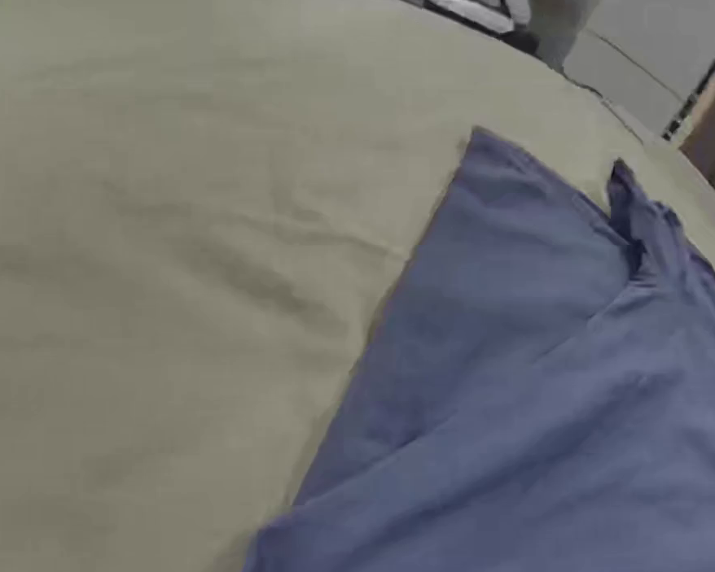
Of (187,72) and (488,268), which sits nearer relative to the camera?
(488,268)

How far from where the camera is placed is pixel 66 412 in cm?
11.8

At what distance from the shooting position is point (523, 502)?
172mm

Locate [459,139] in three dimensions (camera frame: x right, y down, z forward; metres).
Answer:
(0.086, -0.121, 0.373)

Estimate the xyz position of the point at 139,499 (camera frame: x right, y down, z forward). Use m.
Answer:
(-0.061, 0.059, 0.110)

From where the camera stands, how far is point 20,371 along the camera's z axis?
12.1cm

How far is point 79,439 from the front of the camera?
4.50 inches

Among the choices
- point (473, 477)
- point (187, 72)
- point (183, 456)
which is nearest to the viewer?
point (183, 456)

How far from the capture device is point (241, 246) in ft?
0.640

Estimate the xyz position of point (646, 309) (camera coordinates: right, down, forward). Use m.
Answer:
(0.210, 0.004, 0.304)

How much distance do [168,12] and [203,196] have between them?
333mm

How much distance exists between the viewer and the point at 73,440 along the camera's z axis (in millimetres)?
113

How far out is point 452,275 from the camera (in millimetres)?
233

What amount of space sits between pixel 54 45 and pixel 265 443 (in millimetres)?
369

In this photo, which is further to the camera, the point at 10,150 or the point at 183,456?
the point at 10,150

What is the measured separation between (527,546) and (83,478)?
0.164m

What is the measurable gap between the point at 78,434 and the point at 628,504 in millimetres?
239

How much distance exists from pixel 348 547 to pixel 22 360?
0.126m

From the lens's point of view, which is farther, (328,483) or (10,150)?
(10,150)

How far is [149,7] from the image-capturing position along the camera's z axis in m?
0.411

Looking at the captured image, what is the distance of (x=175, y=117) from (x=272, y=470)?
0.711 feet

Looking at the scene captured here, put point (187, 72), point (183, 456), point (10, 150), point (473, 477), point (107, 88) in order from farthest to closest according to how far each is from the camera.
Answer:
point (187, 72) > point (107, 88) > point (10, 150) > point (473, 477) > point (183, 456)

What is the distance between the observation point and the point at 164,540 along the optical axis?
105mm
